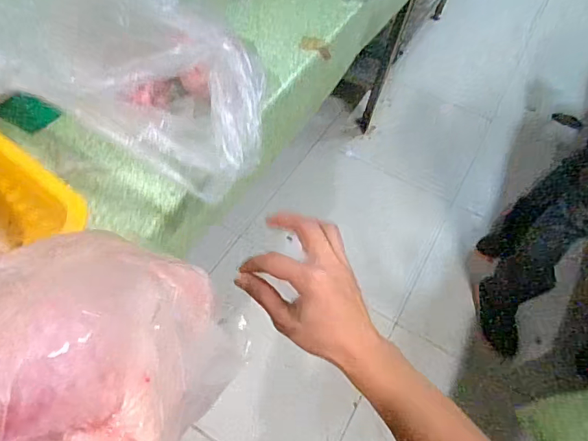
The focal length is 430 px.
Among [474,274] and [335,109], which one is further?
[335,109]

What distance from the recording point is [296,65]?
31.88 inches

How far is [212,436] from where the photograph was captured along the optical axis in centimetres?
114.3

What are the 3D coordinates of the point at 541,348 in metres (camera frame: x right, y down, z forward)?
(0.687, 0.361, 1.274)

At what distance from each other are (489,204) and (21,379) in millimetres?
1772

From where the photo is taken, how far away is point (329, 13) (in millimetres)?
916

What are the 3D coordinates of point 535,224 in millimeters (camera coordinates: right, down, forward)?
(699, 13, 1337)

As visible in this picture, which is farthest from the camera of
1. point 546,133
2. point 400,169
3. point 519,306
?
point 546,133

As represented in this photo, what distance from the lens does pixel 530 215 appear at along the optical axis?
1.363m

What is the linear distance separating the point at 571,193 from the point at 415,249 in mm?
527

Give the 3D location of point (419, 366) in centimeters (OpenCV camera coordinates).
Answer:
(36.8, 43.6, 131.5)

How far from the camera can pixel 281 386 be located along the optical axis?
3.927 feet

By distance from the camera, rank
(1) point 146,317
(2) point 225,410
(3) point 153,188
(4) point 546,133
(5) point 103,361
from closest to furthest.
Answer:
(5) point 103,361 → (1) point 146,317 → (3) point 153,188 → (2) point 225,410 → (4) point 546,133

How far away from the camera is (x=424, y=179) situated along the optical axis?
1732mm

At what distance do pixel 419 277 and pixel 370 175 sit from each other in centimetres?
43.4

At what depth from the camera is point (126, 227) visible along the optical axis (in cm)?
55.2

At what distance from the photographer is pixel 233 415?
1.171m

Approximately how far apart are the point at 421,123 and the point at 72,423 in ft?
6.310

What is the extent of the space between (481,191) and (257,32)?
1.142 metres

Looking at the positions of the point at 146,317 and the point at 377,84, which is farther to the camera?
the point at 377,84

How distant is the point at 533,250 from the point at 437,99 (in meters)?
0.918

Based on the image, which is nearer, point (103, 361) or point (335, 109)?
point (103, 361)

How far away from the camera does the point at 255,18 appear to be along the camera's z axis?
87.7 centimetres
